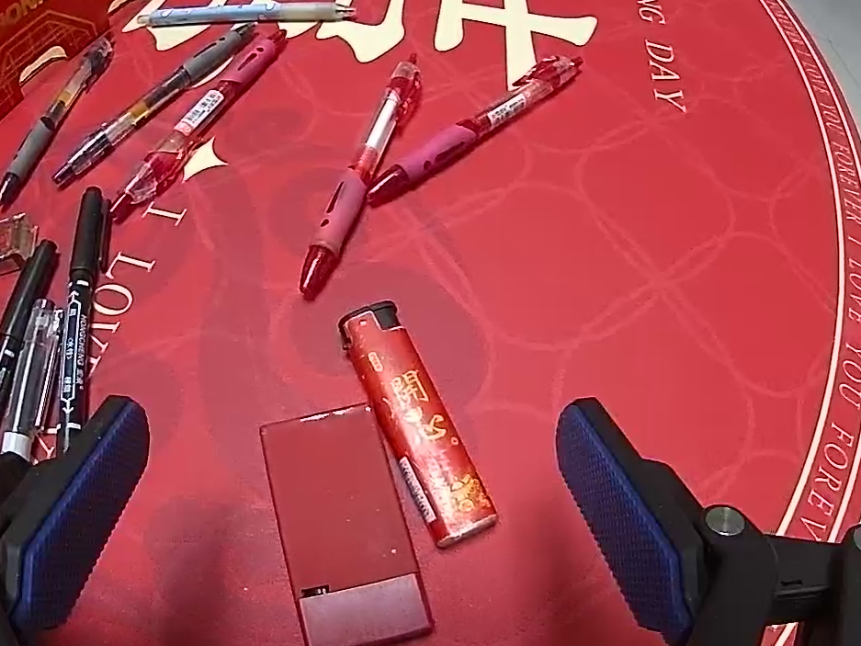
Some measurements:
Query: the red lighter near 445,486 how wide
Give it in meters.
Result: 0.019 meters
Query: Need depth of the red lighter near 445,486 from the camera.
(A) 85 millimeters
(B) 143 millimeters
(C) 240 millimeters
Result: B
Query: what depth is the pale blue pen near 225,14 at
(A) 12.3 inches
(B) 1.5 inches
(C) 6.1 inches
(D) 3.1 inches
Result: A
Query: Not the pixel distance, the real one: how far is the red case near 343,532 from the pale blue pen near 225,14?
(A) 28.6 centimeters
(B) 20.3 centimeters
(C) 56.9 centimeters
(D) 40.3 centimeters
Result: A
